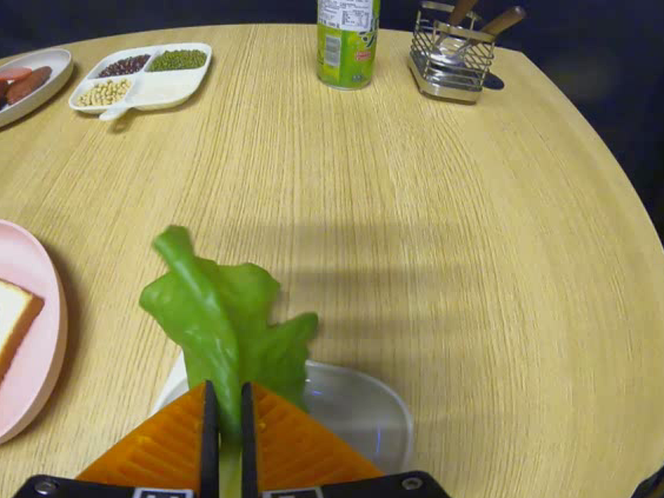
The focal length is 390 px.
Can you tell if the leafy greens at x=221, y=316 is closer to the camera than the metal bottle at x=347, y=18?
Yes.
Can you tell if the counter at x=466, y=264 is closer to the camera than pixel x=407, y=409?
No.
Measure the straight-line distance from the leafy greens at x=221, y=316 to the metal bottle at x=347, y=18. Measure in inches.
My estimate is 12.4 inches.
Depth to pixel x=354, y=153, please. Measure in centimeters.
The depth is 31.5 centimeters.
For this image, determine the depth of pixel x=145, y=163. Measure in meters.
Pixel x=145, y=163 sits about 0.295 meters away.
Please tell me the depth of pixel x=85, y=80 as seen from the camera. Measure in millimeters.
That's 351 millimeters.
